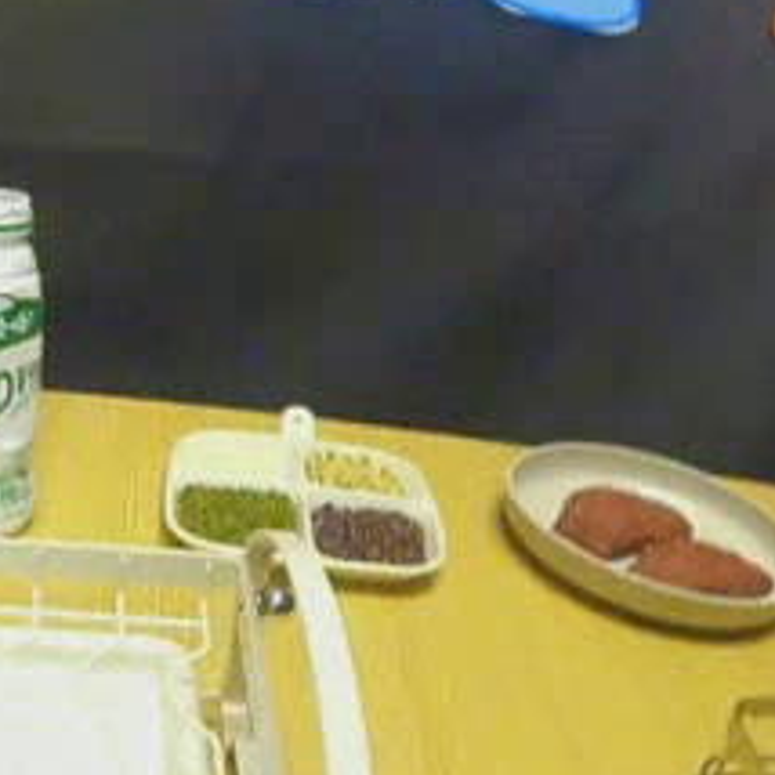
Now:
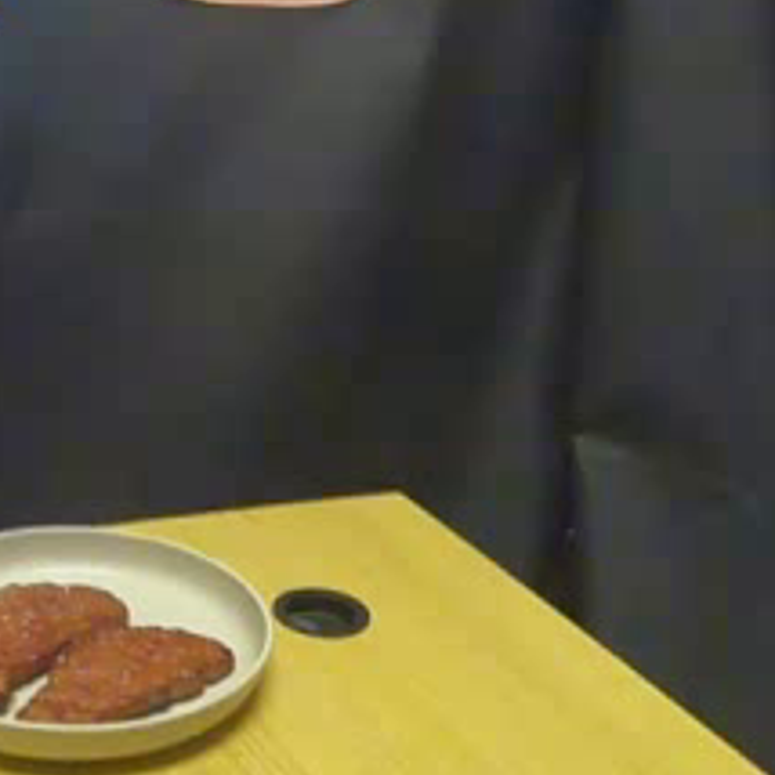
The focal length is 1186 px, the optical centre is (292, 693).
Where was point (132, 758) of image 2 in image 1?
[700, 630]
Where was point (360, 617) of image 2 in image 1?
out of view
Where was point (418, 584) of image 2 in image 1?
out of view
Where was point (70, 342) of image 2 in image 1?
[655, 318]
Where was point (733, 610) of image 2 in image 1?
out of view
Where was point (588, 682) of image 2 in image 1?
out of view
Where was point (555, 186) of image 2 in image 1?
out of view
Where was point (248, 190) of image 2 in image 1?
out of view
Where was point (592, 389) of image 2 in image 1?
out of view
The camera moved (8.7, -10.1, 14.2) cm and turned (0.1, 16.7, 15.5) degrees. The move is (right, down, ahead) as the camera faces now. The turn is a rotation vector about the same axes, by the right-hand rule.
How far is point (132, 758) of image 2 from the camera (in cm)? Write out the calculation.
Match in image 1: (700, 630)
Lens distortion: too large to triangulate
Estimated depth: about 53.3 cm
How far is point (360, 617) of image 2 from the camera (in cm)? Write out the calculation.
Match in image 1: out of view, so can't triangulate
Estimated depth: about 66.1 cm
